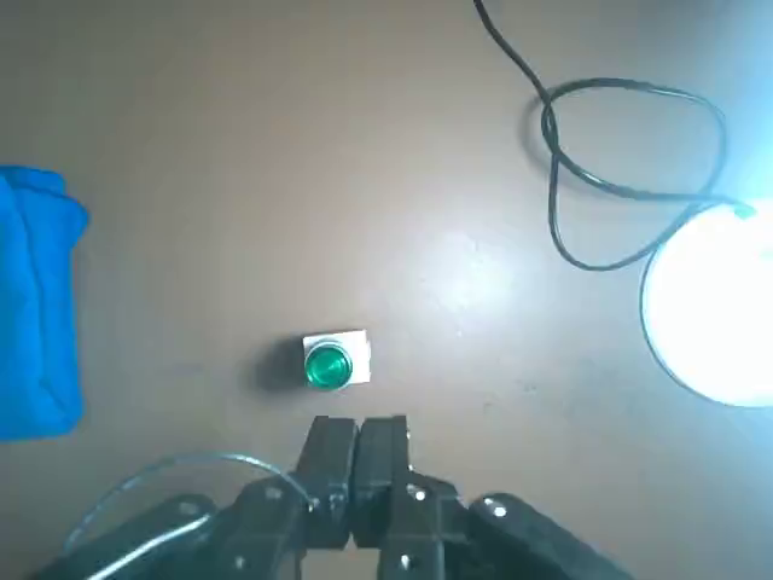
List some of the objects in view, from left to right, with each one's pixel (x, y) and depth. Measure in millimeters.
blue cloth: [40, 226], 293 mm
green push button: [329, 366], 243 mm
black cable: [704, 198], 318 mm
round white lamp: [707, 293], 312 mm

